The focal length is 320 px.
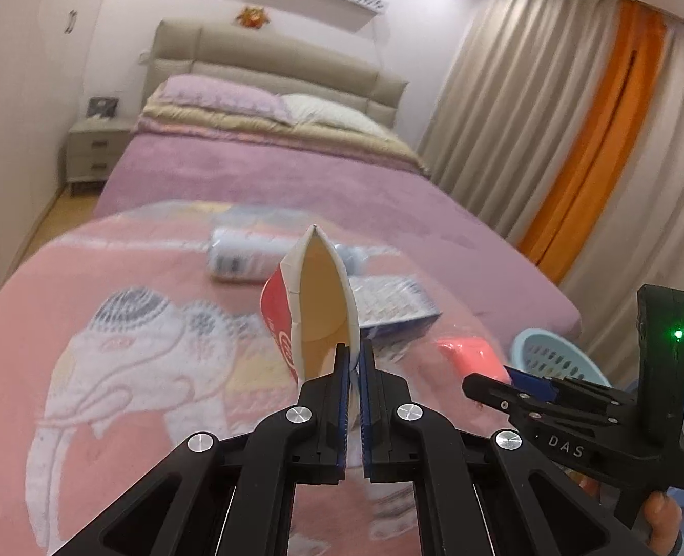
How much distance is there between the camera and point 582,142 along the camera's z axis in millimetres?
1409

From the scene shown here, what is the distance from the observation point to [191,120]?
1205 mm

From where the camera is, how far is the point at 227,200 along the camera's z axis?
33.16 inches

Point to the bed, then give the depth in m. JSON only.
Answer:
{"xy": [304, 190], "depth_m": 1.078}

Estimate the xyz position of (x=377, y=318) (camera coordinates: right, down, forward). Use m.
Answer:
(0.028, 0.032, 0.244)

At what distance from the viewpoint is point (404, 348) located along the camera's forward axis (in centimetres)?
29.9

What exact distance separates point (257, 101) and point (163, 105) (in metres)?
0.484

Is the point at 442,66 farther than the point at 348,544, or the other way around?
the point at 442,66

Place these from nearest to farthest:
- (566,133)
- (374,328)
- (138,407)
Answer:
1. (138,407)
2. (374,328)
3. (566,133)

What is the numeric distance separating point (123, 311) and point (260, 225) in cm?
21.9

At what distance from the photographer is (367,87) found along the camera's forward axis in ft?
6.707

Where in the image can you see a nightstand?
(91, 150)

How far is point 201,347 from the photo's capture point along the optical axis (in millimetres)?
234

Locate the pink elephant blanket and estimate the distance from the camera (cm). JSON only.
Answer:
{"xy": [115, 344], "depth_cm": 20.0}

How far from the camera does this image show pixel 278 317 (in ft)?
0.494

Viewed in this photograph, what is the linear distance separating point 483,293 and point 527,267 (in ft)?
1.892

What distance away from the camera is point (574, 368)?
17.94 inches

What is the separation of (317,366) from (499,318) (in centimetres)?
81.8

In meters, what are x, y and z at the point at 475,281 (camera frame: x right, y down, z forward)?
(0.424, 0.010, 0.947)

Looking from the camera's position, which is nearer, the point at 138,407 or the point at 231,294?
the point at 138,407
